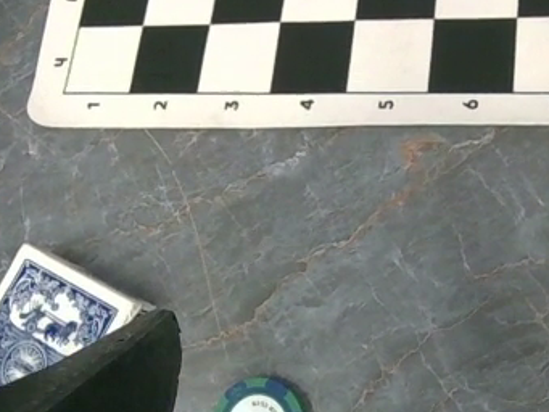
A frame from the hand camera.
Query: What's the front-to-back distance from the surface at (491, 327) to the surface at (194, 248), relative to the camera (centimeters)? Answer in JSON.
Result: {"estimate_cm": 5.8}
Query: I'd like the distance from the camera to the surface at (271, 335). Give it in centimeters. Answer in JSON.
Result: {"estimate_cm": 29.3}
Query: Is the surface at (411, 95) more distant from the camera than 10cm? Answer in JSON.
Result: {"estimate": true}
